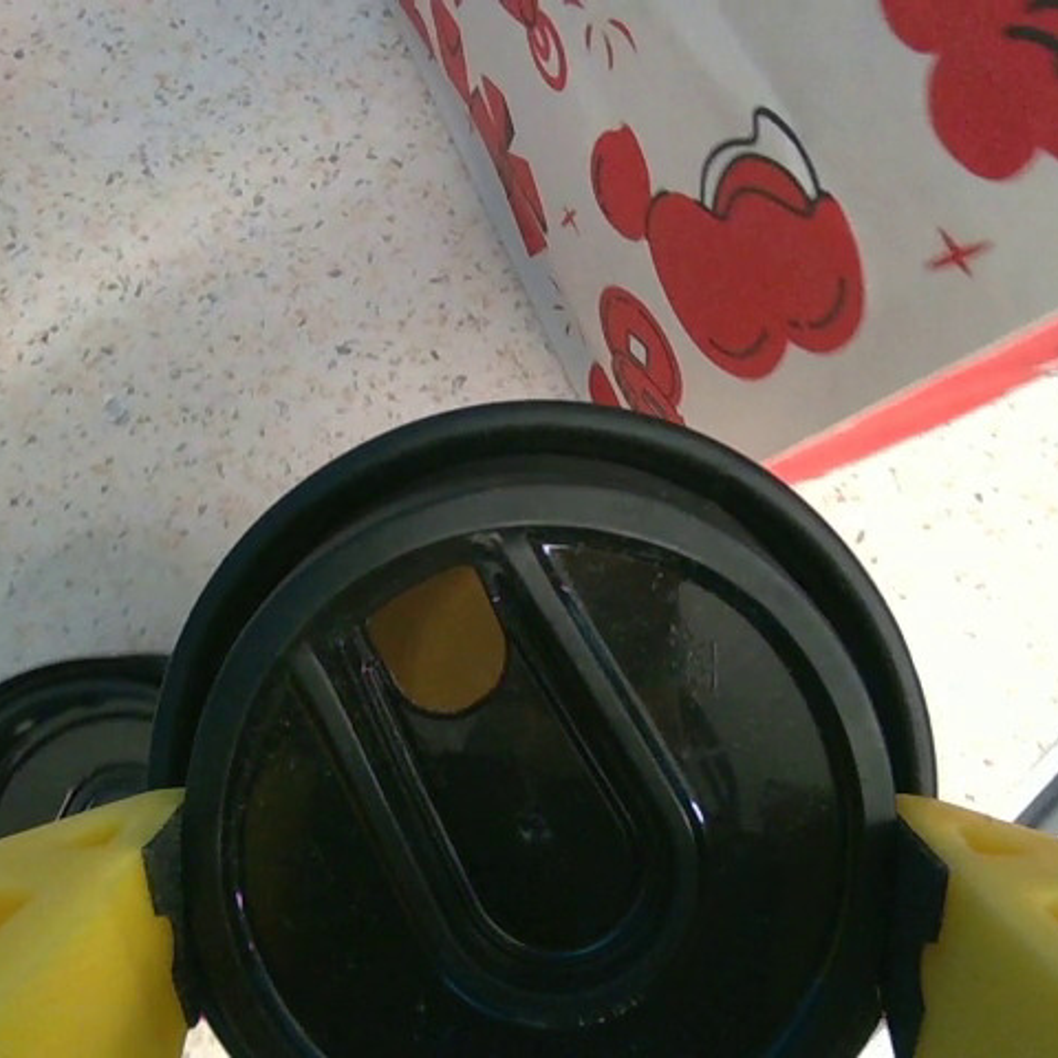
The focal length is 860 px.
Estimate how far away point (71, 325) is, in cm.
26.7
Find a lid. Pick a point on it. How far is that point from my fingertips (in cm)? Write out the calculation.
Where the fingertips would meet: at (536, 843), depth ≈ 9.3 cm
Lid: at (541, 772), depth ≈ 8.8 cm
Forward = object depth - fingertip depth = 8.8 - 9.3 = -0.5 cm
Right of the fingertips ≈ 0.0 cm
Down from the fingertips ≈ -0.9 cm
Straight-line distance = √(forward² + right² + down²) = √((-0.5)² + 0.0² + (-0.9)²) = 1.0 cm
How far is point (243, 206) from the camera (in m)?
0.280
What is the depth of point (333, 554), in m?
0.083
